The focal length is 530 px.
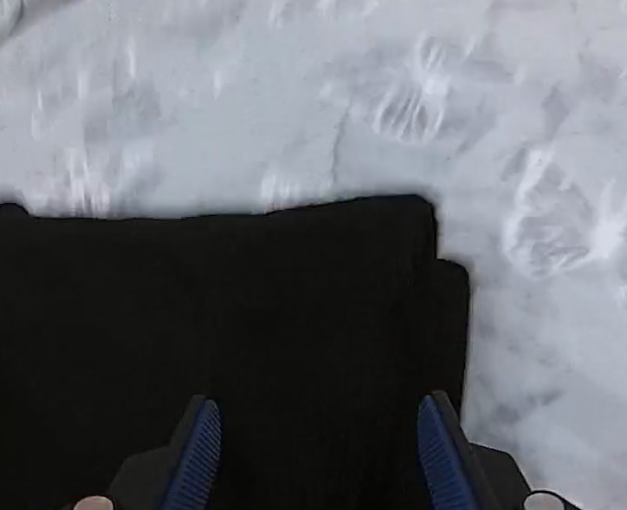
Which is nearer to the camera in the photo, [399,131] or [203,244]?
[203,244]

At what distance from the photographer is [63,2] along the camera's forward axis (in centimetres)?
86.4

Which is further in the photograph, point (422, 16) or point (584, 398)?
point (422, 16)

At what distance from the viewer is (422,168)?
0.298 m

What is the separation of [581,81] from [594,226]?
0.428ft

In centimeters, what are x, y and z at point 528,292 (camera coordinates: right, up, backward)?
(9.8, -1.7, -23.0)

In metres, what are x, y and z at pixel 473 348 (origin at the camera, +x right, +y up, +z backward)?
(0.069, -0.040, -0.221)

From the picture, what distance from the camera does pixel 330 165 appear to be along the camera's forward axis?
12.68 inches

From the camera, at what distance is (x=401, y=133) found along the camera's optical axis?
323 mm

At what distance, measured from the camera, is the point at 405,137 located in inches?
12.58

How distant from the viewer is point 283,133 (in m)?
0.357

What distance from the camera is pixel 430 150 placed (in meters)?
0.306

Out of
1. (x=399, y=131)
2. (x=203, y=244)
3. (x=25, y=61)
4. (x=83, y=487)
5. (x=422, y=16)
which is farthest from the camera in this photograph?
(x=25, y=61)

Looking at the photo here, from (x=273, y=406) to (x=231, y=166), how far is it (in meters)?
0.200

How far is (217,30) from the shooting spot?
0.514 m

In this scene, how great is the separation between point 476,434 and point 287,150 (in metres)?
0.218

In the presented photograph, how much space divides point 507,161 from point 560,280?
0.277 ft
